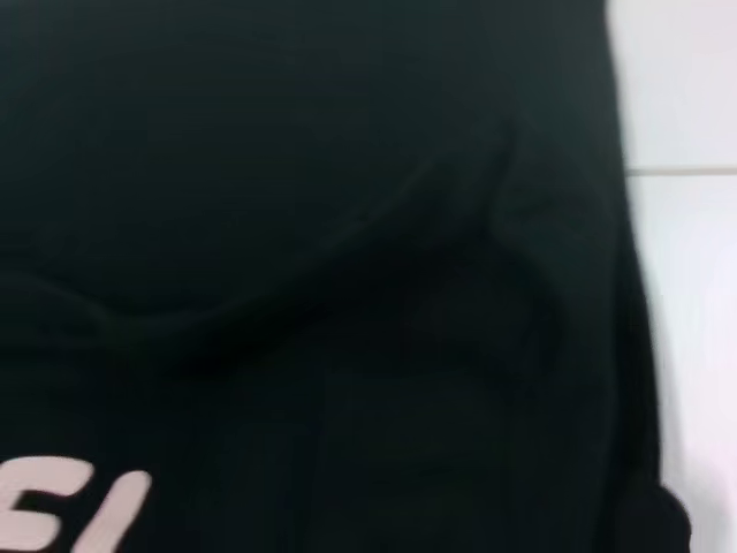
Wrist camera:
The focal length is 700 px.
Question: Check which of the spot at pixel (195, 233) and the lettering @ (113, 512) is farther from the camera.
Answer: The spot at pixel (195, 233).

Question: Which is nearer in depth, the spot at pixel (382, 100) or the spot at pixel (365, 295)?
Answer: The spot at pixel (365, 295).

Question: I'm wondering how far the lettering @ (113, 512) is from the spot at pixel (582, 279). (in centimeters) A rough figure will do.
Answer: 17 centimeters.

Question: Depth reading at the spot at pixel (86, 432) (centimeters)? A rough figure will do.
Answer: 24 centimeters.

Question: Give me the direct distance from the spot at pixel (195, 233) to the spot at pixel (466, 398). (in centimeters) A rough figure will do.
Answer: 14 centimeters.

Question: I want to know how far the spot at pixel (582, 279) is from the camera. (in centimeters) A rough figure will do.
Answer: 24 centimeters.

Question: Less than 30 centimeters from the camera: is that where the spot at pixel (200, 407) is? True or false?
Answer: True.

